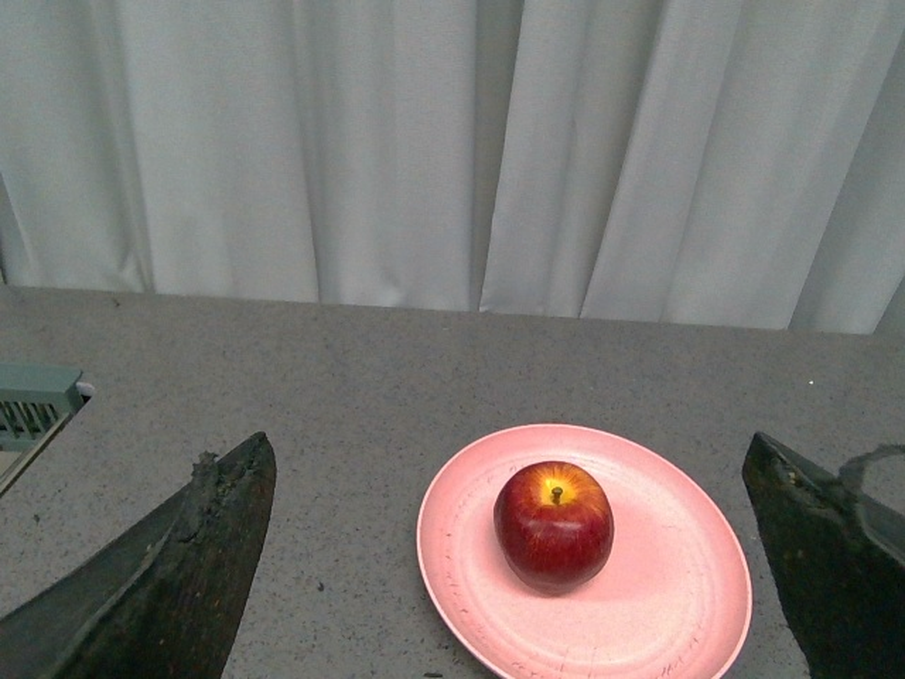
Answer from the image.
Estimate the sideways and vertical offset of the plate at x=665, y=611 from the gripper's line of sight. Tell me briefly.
Shift it 132 mm to the right and 271 mm down.

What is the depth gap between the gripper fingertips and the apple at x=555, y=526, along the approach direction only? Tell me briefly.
165 mm or so.

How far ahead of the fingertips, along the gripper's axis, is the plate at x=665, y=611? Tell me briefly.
About 156 mm, forward only.

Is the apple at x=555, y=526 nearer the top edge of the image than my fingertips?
No.

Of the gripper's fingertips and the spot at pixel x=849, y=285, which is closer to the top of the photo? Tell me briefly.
The spot at pixel x=849, y=285 is closer to the top edge than the gripper's fingertips.

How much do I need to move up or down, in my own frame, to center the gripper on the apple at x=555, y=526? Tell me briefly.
Go 200 mm down.

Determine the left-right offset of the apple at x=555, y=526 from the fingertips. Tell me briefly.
54 mm to the right, roughly.

